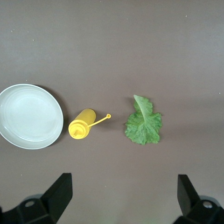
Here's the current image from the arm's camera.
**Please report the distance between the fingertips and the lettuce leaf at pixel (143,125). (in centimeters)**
Around 39.0cm.

